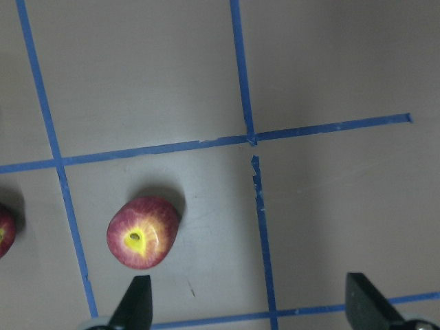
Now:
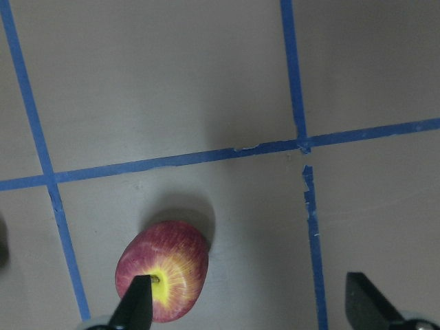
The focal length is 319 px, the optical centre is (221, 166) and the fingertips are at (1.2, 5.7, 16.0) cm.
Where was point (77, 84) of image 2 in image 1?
[80, 90]
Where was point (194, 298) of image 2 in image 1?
[165, 251]
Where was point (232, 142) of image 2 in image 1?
[197, 136]
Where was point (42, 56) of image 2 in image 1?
[54, 68]
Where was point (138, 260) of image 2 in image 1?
[123, 221]
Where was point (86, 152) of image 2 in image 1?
[86, 143]
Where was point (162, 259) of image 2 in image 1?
[140, 221]
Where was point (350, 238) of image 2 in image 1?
[288, 213]
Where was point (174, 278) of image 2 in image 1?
[149, 235]
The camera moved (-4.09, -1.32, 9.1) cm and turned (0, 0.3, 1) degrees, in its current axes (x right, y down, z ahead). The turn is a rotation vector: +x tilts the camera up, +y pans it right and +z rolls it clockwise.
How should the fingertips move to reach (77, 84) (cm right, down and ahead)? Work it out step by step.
Same point in image 1: (80, 90)
Lens distortion: small
Without the rotation = (80, 90) rotated by (0, -0.3, -1) degrees = (77, 92)
Parallax in y = 92 − 84 = 8 px, too small to triangulate
Estimated depth ≈ 28.3 cm
Right of the camera = (x − centre x) × depth / focal length = (77 − 221) × 28.3 / 319 = -12.8 cm
Down from the camera = (y − centre y) × depth / focal length = (84 − 166) × 28.3 / 319 = -7.3 cm
From the fingertips = (right, down, depth) − fingertips = (-12.8, -7.3, 28.3) − (1.2, 5.7, 16.0) = (-14.0, -13.0, 12.3) cm
Between the fingers? no
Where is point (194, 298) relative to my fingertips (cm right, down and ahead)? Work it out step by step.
Same point in image 1: (165, 251)
Lens distortion: small
Without the rotation = (165, 251) rotated by (0, -0.3, -1) degrees = (165, 252)
Parallax in y = 252 − 298 = -46 px
Pixels from centre = 252 − 166 = 86 px
Depth = (focal length × move down − pixels from centre × move ahead) / parallax = (319 × (-1.32) − 86 × 9.1) / (-46) = (-421.08 − 782.6) / (-46) = -1203.68 / (-46) = 26.2 cm
Right of the camera = (x − centre x) × depth / focal length = (194 − 221) × 26.2 / 319 = -2.2 cm
Down from the camera = (y − centre y) × depth / focal length = (298 − 166) × 26.2 / 319 = 10.8 cm
From the fingertips = (right, down, depth) − fingertips = (-2.2, 10.8, 26.2) − (1.2, 5.7, 16.0) = (-3.4, 5.1, 10.2) cm
Between the fingers? no
